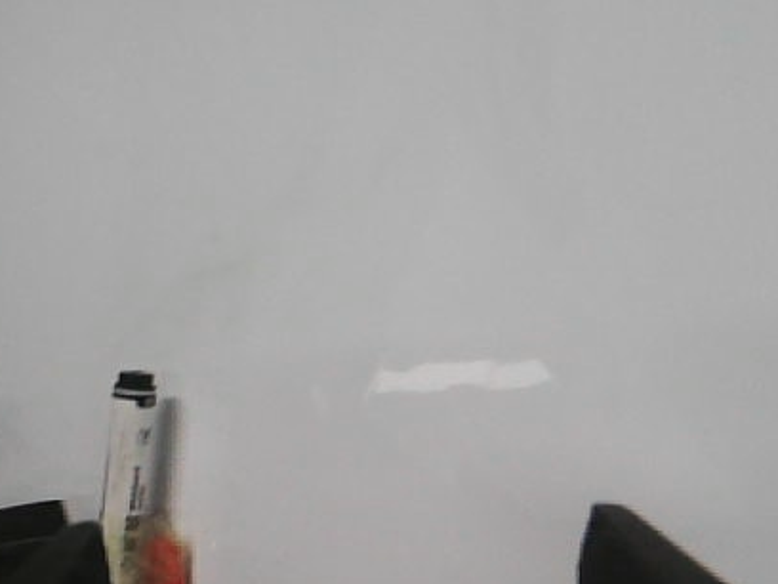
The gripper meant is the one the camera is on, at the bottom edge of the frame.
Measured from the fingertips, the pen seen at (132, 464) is 241 mm away.
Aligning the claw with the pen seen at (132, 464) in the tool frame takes 76 mm to the left and 97 mm down.
